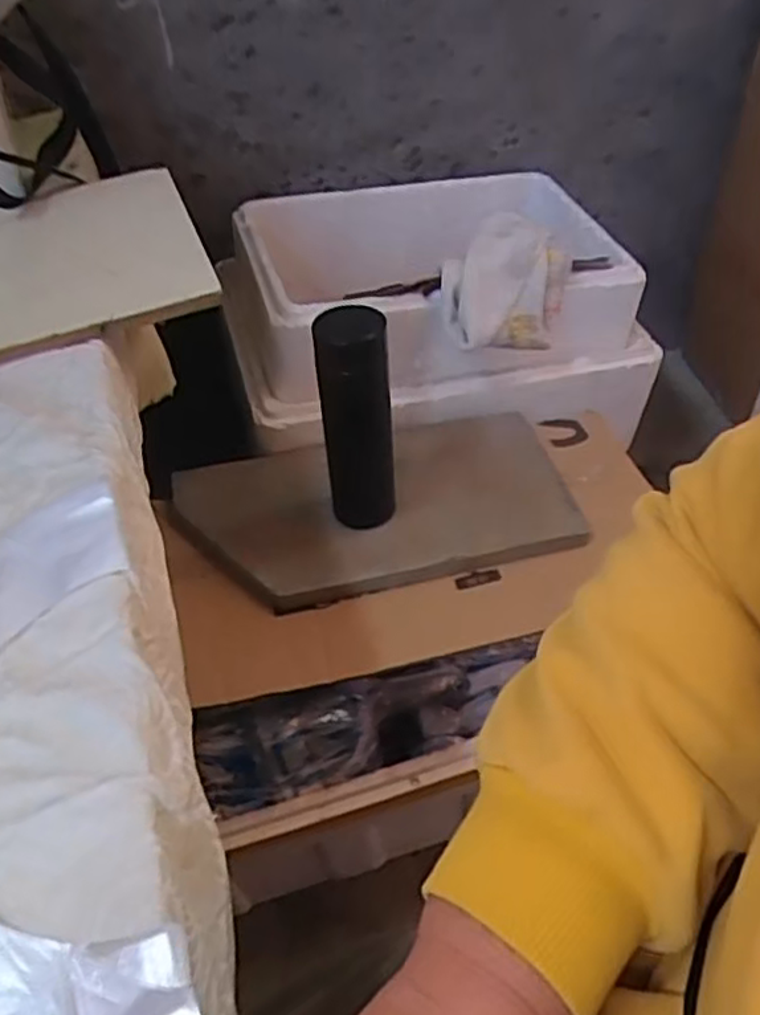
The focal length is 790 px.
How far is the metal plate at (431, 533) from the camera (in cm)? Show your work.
Edges: (198, 546), (560, 475)
Actual size: about 37.2 cm
Size in the image = sqrt((560 - 198)^2 + (546 - 475)^2) = 369 px
Depth = focal length * actual size / size in the image = 790 * 37.2 / 369 = 79.6 cm
